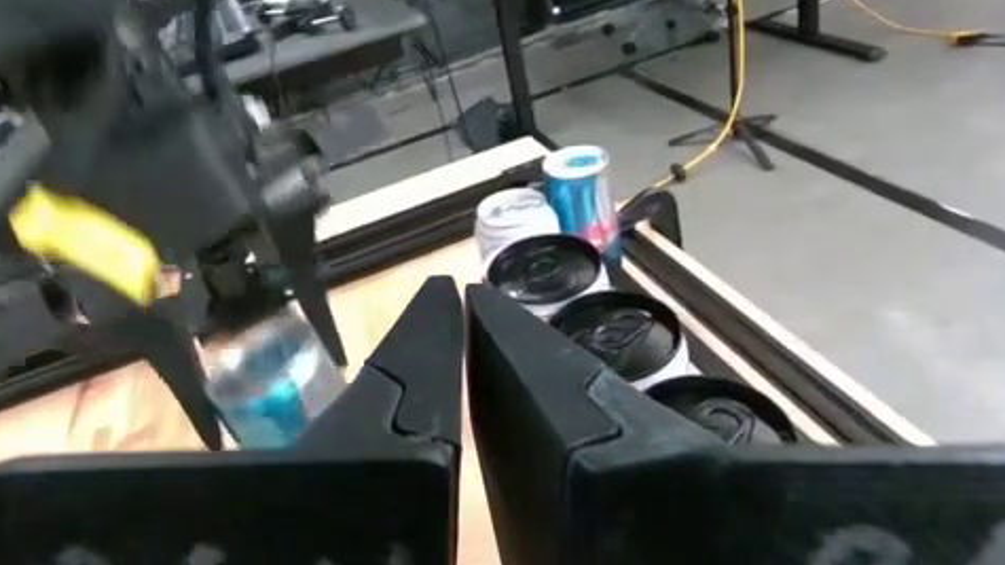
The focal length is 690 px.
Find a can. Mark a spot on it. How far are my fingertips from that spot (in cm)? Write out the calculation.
Where the fingertips would meet: pixel (477, 305), depth ≈ 10.9 cm
Can: pixel (574, 166), depth ≈ 55.2 cm
Forward = object depth - fingertip depth = 55.2 - 10.9 = 44.3 cm
Right of the fingertips ≈ 12.0 cm
Down from the fingertips ≈ -3.7 cm
Straight-line distance = sqrt(forward^2 + right^2 + down^2) = sqrt(44.3^2 + 12.0^2 + (-3.7)^2) = 46.0 cm
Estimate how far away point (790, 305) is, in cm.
169.2
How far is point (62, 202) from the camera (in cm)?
25.5
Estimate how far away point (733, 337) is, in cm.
51.7
